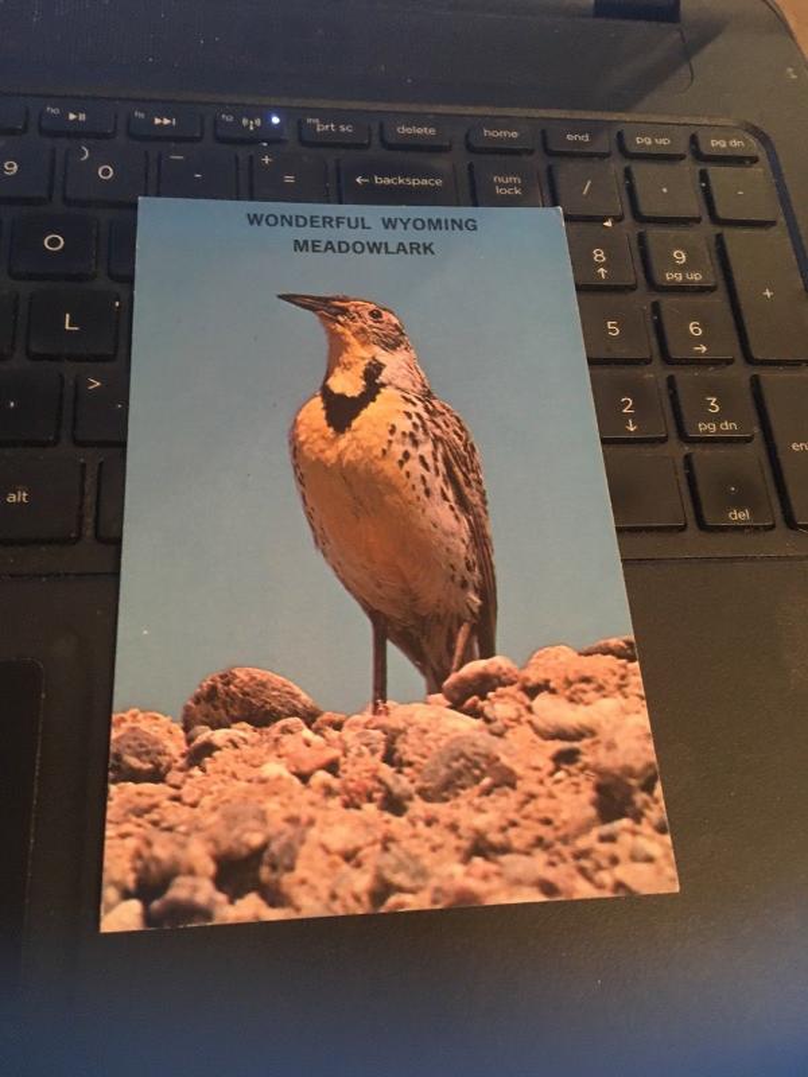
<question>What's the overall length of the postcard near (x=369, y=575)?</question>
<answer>13.1 cm</answer>
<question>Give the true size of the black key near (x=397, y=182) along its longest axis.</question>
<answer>2.4 cm</answer>
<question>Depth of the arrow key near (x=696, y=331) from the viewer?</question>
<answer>28.4 cm</answer>
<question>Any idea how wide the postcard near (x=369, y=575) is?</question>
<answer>9.3 cm</answer>
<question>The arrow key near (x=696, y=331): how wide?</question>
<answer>1.4 cm</answer>
